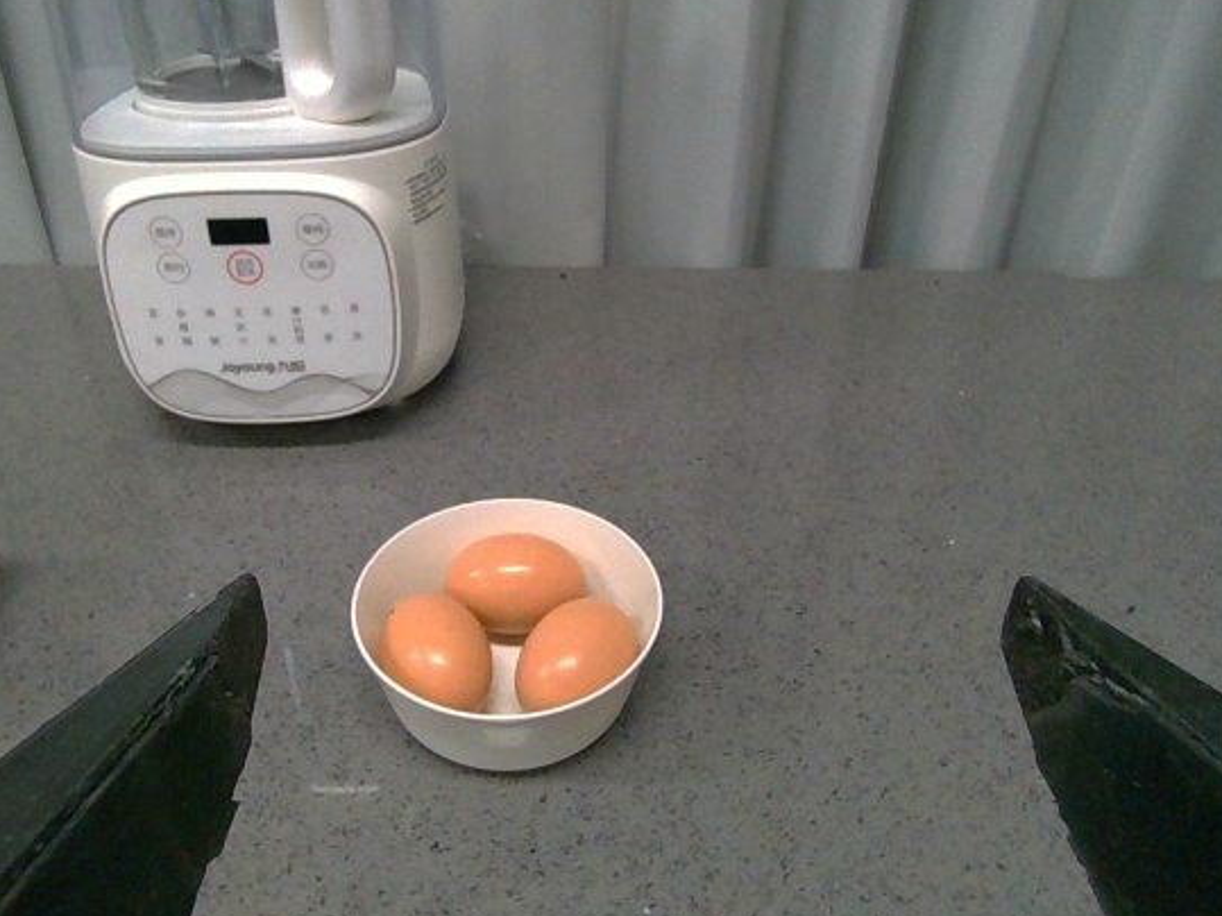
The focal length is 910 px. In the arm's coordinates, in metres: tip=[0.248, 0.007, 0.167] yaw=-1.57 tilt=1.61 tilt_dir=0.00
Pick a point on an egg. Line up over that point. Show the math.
Egg: pixel (579, 647)
Going straight down, the gripper lands: below the image
Offset right in the image ≈ 0.002 m
Offset up in the image ≈ 0.172 m
Image right, in the arm's axes = (cos(yaw), sin(yaw)) = (cos(-1.57), sin(-1.57)) = (0.001, -1.000)
Image up, in the arm's axes = (-sin(yaw), cos(yaw)) = (1.000, 0.001)
Move = offset right × image right + offset up × image up = 0.002 × (0.001, -1.000) + 0.172 × (1.000, 0.001) = (0.172, -0.002) m
New position = tip + move = (0.248, 0.007) + (0.172, -0.002) = (0.420, 0.005) m
Length of the move = √(0.172² + (-0.002)²) = 0.172 m
Lined up before the move (within 0.02 m)? 0.172 ≥ 0.02, so no
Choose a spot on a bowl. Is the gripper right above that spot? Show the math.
Bowl: pixel (504, 738)
Going straight down, the gripper lands: below the image
Offset right in the image ≈ -0.025 m
Offset up in the image ≈ 0.146 m
Image right, in the arm's axes = (cos(yaw), sin(yaw)) = (cos(-1.57), sin(-1.57)) = (0.001, -1.000)
Image up, in the arm's axes = (-sin(yaw), cos(yaw)) = (1.000, 0.001)
Move = offset right × image right + offset up × image up = -0.025 × (0.001, -1.000) + 0.146 × (1.000, 0.001) = (0.146, 0.025) m
New position = tip + move = (0.248, 0.007) + (0.146, 0.025) = (0.394, 0.032) m
Length of the move = √(0.146² + 0.025²) = 0.148 m
Lined up (within 0.02 m)? 0.148 ≥ 0.02, so no
